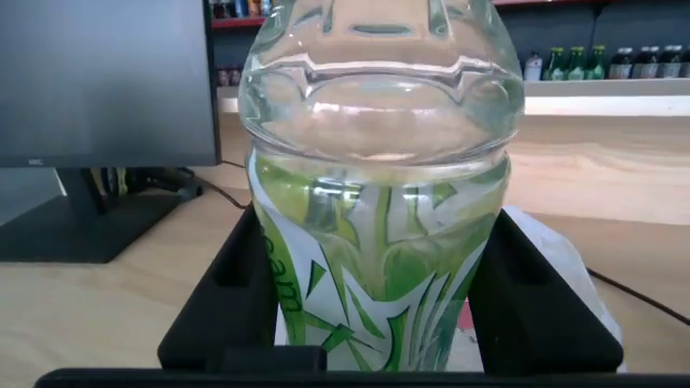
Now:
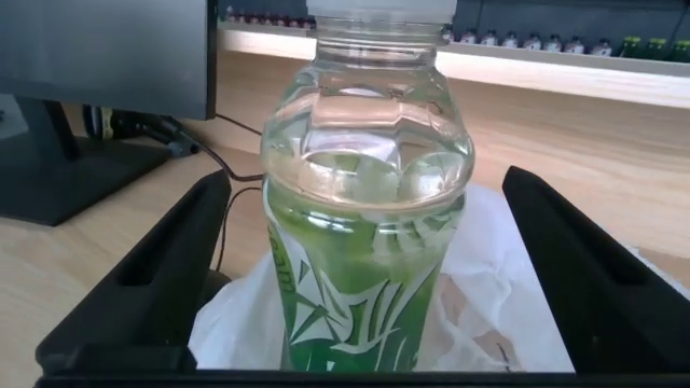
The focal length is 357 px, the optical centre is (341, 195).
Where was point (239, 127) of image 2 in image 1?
[236, 168]
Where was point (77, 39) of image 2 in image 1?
[110, 118]
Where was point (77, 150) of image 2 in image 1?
[104, 205]
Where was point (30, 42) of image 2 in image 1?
[73, 125]
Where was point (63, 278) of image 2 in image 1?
[126, 296]
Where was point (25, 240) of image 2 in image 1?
[87, 276]
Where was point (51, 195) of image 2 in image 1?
[95, 242]
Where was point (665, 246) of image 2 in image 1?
[571, 209]
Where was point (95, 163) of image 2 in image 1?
[122, 213]
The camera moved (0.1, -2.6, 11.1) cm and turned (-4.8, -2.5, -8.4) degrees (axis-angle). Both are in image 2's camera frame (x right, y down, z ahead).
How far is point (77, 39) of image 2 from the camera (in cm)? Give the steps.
In image 1: (110, 118)
Lens distortion: small
With the camera's turn undone = (110, 118) rotated by (4.8, 2.5, 8.4) degrees = (142, 57)
Disparity in x = 142 − 77 = 65 px
Pixels from centre = 142 − 341 = -199 px
Depth = (focal length × move right − pixels from centre × move ahead) ÷ disparity = (357 × 0.1 − (-199) × 11.1) ÷ 65 = (35.7 − (-2208.9)) ÷ 65 = 2244.6 ÷ 65 = 34.5 cm
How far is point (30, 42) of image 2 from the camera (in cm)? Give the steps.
In image 1: (73, 125)
Lens distortion: small
With the camera's turn undone = (73, 125) rotated by (4.8, 2.5, 8.4) degrees = (105, 59)
Disparity in x = 105 − 30 = 75 px
Pixels from centre = 105 − 341 = -236 px
Depth = (focal length × move right − pixels from centre × move ahead) ÷ disparity = (357 × 0.1 − (-236) × 11.1) ÷ 75 = (35.7 − (-2619.6)) ÷ 75 = 2655.3 ÷ 75 = 35.4 cm
